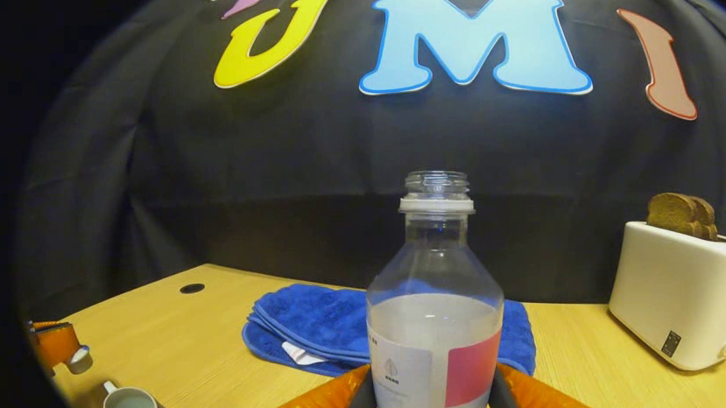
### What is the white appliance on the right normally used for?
It is a toaster, normally used for toasting slices of bread.

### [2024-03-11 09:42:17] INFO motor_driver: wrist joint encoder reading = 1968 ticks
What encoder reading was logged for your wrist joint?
1968 ticks

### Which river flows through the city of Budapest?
The Danube flows through Budapest.

### Tell me how far into the scene the light wooden table at (612, 374) sits, measured from the camera.
14.5 cm

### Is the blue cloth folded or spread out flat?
The blue cloth is folded.

### Distance of the light wooden table at (612, 374) relative to point (231, 122)?
79.8 cm

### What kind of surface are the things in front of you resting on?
They are resting on a light wooden table.

